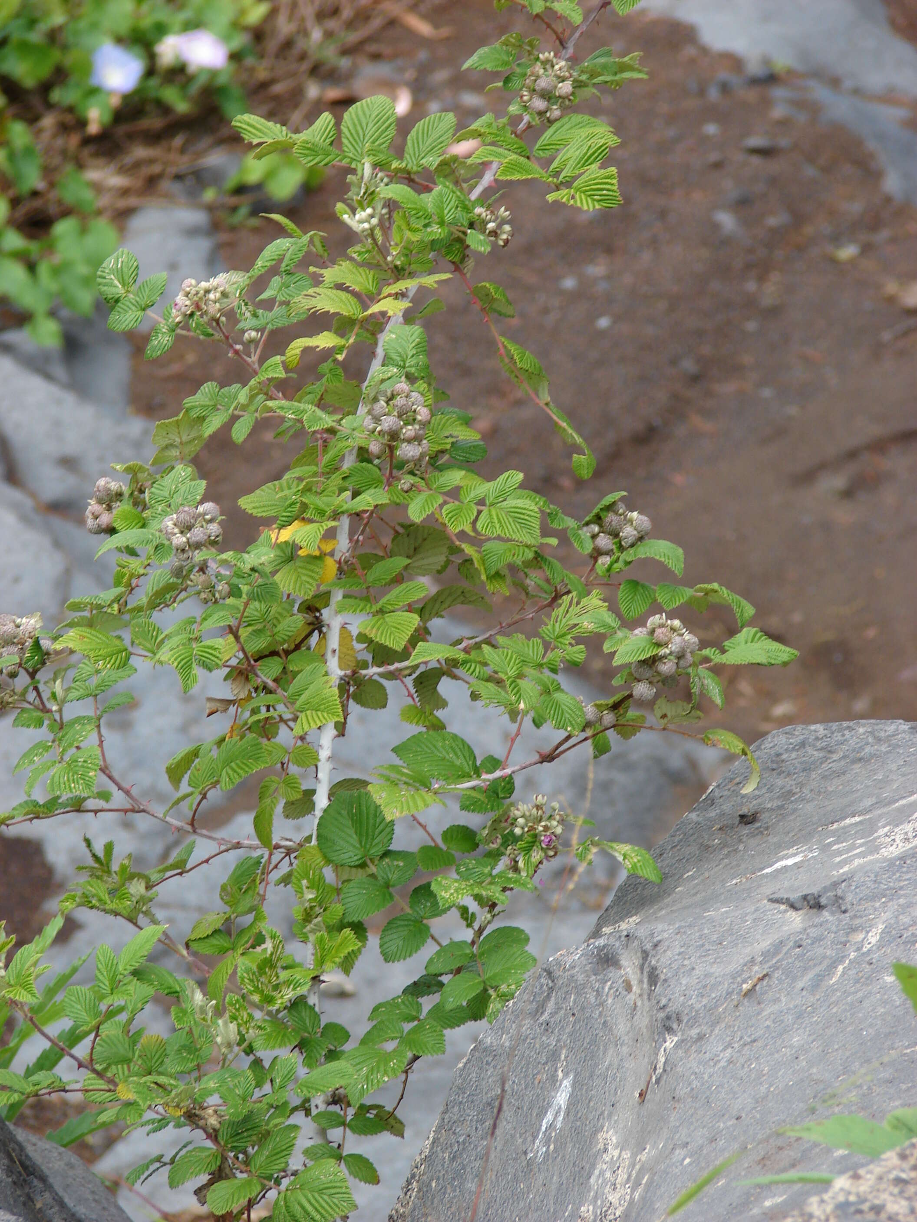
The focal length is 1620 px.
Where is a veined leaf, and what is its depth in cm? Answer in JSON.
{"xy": [439, 757], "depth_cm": 94.6}
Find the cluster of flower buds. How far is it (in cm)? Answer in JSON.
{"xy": [664, 659], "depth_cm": 90.4}
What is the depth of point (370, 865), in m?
0.978
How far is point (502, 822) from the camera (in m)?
0.971
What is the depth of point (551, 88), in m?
0.995
